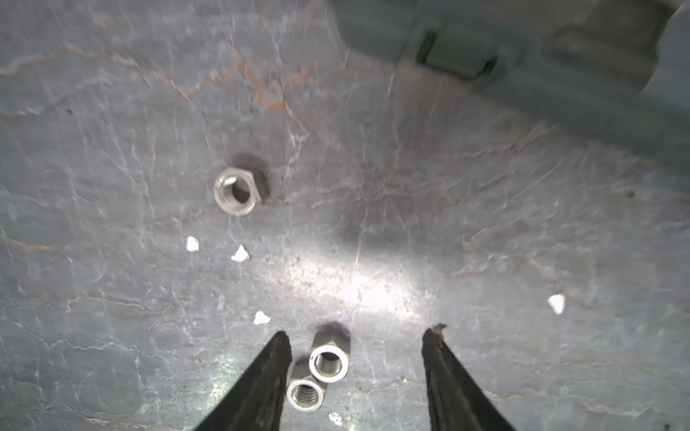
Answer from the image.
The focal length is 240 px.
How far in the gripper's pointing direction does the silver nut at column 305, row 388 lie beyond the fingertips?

3.0 cm.

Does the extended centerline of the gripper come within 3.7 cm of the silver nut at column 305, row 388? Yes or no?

No.

